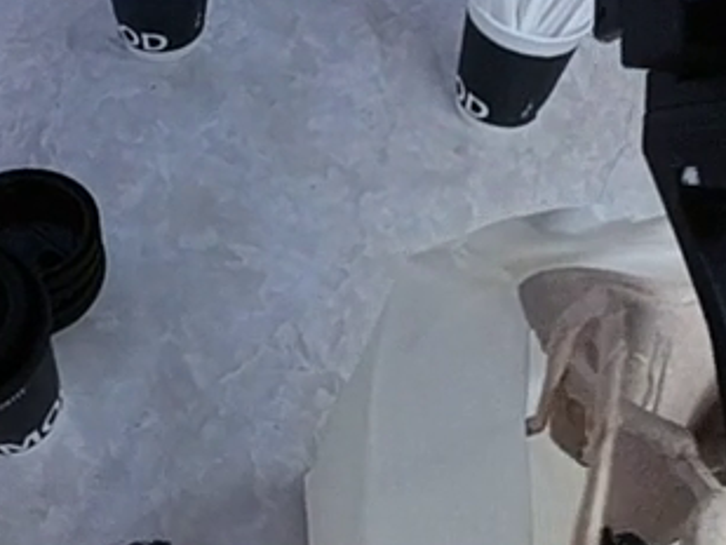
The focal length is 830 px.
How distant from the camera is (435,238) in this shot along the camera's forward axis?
539 mm

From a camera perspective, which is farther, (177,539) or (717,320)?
(177,539)

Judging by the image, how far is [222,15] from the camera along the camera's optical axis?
62.3 centimetres

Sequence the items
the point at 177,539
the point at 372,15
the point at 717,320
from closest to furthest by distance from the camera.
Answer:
the point at 717,320, the point at 177,539, the point at 372,15

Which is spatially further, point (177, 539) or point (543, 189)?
point (543, 189)

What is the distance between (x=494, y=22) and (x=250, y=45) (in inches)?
7.98

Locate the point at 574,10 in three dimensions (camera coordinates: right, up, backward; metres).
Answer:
(0.134, 0.163, -0.494)

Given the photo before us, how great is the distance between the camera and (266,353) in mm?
481

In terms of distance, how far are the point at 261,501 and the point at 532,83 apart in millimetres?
316

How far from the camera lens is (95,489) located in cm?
42.6

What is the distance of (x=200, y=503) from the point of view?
0.431 meters

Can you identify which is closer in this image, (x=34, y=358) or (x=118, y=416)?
(x=34, y=358)

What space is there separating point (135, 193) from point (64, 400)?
0.486 ft

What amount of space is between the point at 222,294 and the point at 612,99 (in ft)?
1.121

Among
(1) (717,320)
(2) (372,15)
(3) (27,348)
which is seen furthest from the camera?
(2) (372,15)

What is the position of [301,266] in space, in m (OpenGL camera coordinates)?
(-0.038, 0.004, -0.515)

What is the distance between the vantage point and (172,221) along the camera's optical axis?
1.702 ft

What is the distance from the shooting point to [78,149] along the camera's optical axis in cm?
53.8

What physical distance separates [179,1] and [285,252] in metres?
0.191

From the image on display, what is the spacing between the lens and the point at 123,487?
428 millimetres

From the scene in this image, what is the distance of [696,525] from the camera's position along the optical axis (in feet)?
0.408

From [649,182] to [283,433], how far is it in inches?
12.75

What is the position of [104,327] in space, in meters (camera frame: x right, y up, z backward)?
(-0.152, -0.035, -0.475)
